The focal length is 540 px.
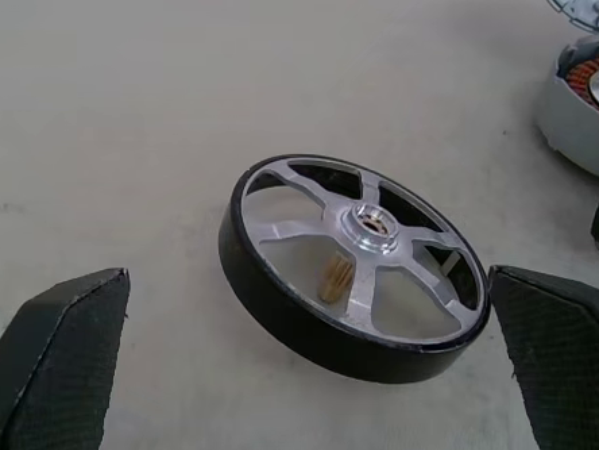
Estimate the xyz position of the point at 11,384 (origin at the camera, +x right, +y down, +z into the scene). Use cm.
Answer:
(-3.3, 1.8, 5.7)

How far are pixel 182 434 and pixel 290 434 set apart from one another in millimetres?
23

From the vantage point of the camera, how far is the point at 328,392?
0.390 ft

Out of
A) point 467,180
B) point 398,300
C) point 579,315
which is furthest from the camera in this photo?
point 467,180

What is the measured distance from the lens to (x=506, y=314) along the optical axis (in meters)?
0.097

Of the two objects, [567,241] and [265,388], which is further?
[567,241]

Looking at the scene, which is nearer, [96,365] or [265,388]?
[96,365]

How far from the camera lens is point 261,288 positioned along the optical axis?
4.15 inches

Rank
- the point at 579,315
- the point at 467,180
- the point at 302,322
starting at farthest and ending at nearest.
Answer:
the point at 467,180 → the point at 302,322 → the point at 579,315

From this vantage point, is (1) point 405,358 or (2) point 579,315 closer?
(2) point 579,315

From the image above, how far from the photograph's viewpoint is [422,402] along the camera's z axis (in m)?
0.121

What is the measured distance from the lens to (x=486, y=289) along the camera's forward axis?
0.127 m

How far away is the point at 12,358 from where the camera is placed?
6.1cm

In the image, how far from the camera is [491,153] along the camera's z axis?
192 millimetres

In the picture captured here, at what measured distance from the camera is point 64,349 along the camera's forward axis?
6.7 cm

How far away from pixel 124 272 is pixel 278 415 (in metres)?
0.046

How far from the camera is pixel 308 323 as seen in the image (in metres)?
0.102

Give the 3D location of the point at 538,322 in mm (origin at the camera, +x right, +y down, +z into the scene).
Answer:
(37, 15, 86)

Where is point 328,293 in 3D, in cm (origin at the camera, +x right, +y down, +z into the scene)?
(0.7, 1.8, 13.5)

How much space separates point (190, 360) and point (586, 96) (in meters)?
0.156

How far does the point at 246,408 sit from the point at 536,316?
0.061m

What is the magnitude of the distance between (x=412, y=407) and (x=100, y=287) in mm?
74
